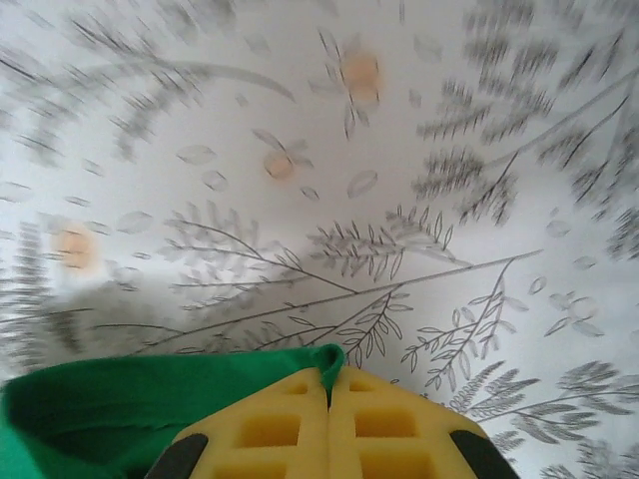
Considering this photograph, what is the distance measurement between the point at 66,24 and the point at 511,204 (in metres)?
0.167

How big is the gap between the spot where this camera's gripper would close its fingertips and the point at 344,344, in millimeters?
43

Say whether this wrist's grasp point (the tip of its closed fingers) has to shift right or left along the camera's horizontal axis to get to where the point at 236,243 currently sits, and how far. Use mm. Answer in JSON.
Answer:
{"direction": "left", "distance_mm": 31}

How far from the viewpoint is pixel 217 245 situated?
0.136 metres

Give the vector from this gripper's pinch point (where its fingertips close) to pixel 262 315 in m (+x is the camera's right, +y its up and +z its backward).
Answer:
(-0.022, 0.009, -0.043)

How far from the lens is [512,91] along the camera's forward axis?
13.2 cm

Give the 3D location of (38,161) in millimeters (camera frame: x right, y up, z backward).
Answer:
(-100, 28, -136)

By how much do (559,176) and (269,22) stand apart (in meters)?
0.113

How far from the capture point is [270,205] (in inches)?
5.31

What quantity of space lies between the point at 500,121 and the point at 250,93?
87mm

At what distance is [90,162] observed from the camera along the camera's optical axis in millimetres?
136

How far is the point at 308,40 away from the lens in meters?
0.133

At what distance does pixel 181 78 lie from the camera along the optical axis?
134 millimetres

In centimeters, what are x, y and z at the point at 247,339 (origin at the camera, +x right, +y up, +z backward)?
(-2.6, -3.5, -13.6)

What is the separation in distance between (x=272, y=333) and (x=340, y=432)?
0.076 metres

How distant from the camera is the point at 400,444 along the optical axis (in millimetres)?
60

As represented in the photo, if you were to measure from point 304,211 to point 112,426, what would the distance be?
100 millimetres

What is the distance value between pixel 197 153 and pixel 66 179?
0.156 ft

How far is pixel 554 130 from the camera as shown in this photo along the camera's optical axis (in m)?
0.132

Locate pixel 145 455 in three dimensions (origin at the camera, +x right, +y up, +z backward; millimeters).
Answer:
(-61, -74, -132)

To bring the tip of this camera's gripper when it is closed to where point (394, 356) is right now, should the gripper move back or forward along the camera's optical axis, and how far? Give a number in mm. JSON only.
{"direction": "forward", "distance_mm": 42}

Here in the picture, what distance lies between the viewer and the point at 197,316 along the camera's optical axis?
136 mm
